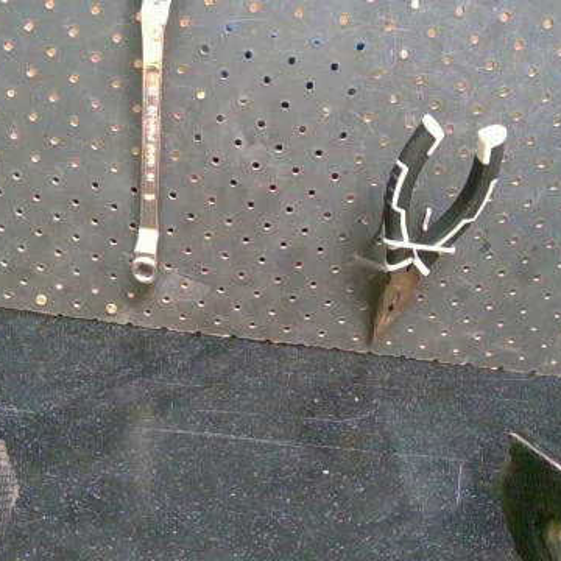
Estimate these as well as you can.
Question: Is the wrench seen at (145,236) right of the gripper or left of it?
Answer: My answer: left.

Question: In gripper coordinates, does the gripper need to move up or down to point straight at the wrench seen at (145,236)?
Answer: The gripper should go down.

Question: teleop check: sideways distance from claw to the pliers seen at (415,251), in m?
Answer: Maybe 0.100 m right.

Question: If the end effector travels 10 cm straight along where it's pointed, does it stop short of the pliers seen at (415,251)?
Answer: Yes.

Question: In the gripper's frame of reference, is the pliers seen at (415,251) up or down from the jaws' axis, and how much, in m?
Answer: The gripper should go 0.048 m down.

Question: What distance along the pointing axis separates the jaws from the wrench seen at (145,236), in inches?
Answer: Looks like 10.0 in.

